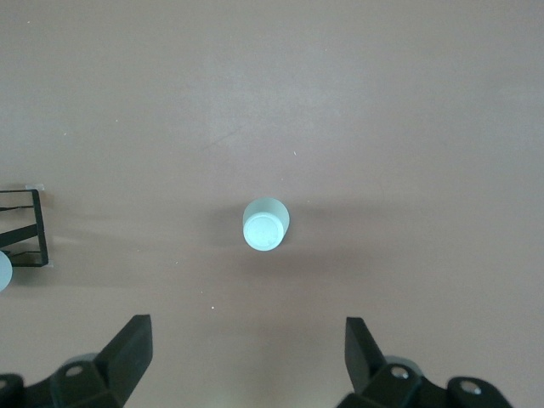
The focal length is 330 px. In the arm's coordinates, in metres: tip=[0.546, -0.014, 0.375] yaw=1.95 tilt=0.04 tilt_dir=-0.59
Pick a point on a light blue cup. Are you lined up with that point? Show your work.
Light blue cup: pixel (265, 214)
Going straight down, the gripper lands at: (271, 219)
Gap right in the picture ≈ -0.007 m
Gap up in the picture ≈ 0.007 m
Picture right, in the arm's axes = (cos(yaw), sin(yaw)) = (cos(1.95), sin(1.95)) = (-0.370, 0.929)
Picture up, in the arm's axes = (-sin(yaw), cos(yaw)) = (-0.929, -0.370)
Move = gap right * picture right + gap up * picture up = -0.007 * (-0.370, 0.929) + 0.007 * (-0.929, -0.370) = (-0.004, -0.009) m
New position = tip + move = (0.546, -0.014) + (-0.004, -0.009) = (0.542, -0.023) m
Length of the move = sqrt((-0.004)^2 + (-0.009)^2) = 0.010 m
Lined up (within 0.02 m)? 0.010 < 0.02, so yes
